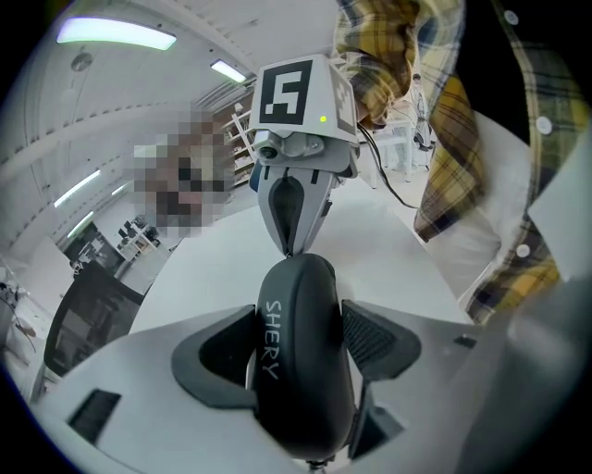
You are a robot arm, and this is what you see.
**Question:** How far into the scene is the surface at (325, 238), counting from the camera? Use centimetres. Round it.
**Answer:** 21 centimetres

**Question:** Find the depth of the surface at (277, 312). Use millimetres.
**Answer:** 97 millimetres

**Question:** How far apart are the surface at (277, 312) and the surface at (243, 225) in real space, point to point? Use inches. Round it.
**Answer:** 11 inches

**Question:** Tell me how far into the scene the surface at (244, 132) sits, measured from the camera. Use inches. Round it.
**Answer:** 125 inches

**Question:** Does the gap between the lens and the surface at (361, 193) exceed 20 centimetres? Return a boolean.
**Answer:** True

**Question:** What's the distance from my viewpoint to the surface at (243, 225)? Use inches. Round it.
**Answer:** 13 inches

